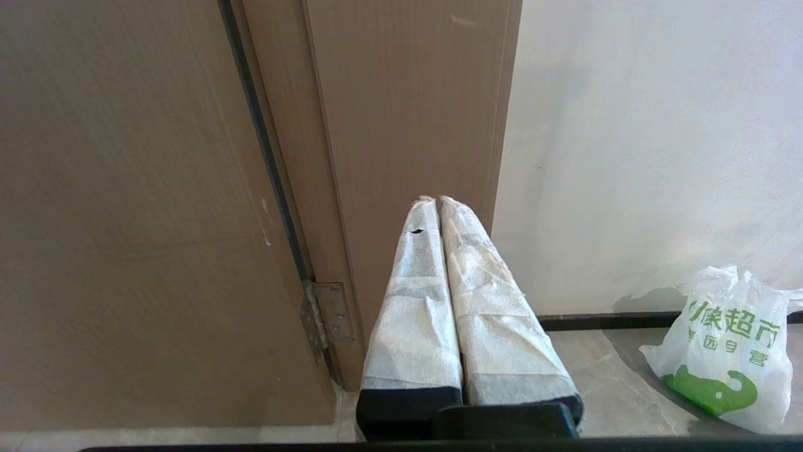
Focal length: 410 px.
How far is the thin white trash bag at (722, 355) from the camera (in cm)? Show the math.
Real size ≈ 25.8 cm
Edges: (703, 407), (753, 274)
Apparent size = √((753 − 703)² + (407 − 274)²) = 142 px
Distance = focal length × real size ÷ apparent size = 410 × 25.8 ÷ 142 = 74.5 cm
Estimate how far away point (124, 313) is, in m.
0.552
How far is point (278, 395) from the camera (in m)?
0.694
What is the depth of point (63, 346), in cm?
60.6
